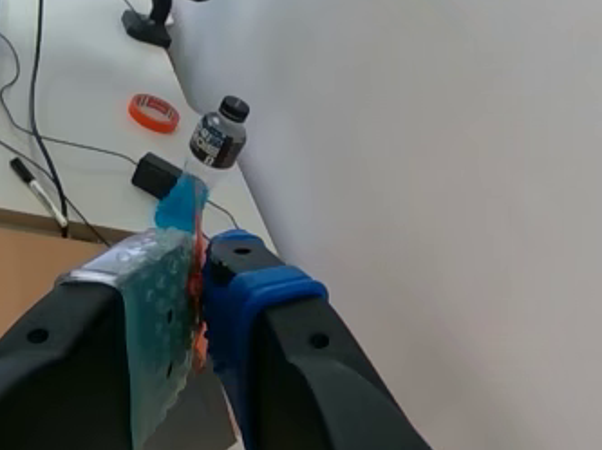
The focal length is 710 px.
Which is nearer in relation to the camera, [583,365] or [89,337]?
[89,337]

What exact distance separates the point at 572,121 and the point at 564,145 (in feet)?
0.08

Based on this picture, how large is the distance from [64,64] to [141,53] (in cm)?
22.1

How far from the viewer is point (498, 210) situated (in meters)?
0.82

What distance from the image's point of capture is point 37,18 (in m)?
1.33

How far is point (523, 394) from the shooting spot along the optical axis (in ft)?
2.48

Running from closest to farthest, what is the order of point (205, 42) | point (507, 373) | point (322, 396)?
point (322, 396) → point (507, 373) → point (205, 42)

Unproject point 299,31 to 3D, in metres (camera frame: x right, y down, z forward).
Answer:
(-0.004, -0.333, 1.229)

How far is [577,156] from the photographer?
745 millimetres

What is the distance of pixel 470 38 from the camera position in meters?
0.89

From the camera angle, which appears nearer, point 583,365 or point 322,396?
point 322,396

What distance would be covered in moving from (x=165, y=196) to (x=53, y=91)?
11.54 inches

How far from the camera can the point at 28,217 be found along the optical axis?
91.6cm

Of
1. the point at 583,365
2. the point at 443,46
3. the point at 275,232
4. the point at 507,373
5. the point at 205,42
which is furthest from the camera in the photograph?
the point at 205,42

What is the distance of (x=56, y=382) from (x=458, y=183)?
0.83 meters

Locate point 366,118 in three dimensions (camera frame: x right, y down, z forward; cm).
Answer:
(9.4, -15.5, 104.2)

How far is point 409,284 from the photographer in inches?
36.19

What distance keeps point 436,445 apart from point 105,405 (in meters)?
0.80

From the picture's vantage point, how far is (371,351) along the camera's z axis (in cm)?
95.6

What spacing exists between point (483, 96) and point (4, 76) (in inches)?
29.74

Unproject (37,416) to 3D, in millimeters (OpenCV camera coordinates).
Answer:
(-30, 22, 79)

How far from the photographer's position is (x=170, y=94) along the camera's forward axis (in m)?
1.36

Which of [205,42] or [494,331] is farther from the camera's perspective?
[205,42]
